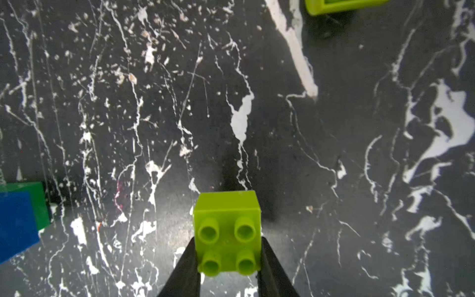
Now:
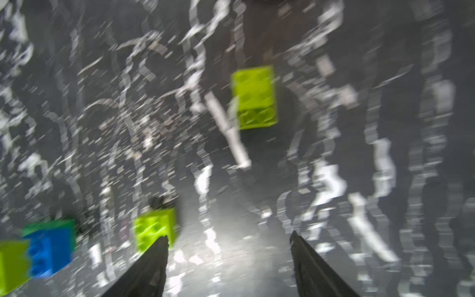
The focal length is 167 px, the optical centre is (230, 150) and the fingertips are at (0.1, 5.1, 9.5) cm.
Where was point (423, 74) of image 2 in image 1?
out of view
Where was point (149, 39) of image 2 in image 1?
out of view
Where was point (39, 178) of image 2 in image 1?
out of view
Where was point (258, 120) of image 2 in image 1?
out of view
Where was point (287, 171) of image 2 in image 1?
[378, 103]
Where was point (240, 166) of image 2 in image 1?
[301, 94]
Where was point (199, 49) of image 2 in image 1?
out of view
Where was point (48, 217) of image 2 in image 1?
[3, 180]
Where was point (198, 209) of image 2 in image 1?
[229, 166]
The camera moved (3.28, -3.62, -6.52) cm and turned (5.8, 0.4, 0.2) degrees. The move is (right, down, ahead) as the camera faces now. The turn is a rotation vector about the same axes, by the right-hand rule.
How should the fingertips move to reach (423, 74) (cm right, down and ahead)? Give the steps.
Match in image 1: out of view, so can't triangulate
Depth by eye ≈ 16.0 cm
Right of the camera ≈ 18.5 cm
Down from the camera ≈ -6.8 cm
From the fingertips = (right, down, depth) - fingertips = (18.5, -6.8, 16.0) - (0.1, 5.1, 9.5) = (18.4, -11.9, 6.5) cm
Would closing now pinch that exact spot? no
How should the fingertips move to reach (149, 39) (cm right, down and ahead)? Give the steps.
Match in image 1: out of view, so can't triangulate
Depth by eye ≈ 17.2 cm
Right of the camera ≈ -8.4 cm
Down from the camera ≈ -10.7 cm
From the fingertips = (right, down, depth) - fingertips = (-8.4, -10.7, 17.2) - (0.1, 5.1, 9.5) = (-8.5, -15.8, 7.7) cm
Would closing now pinch that exact spot? no
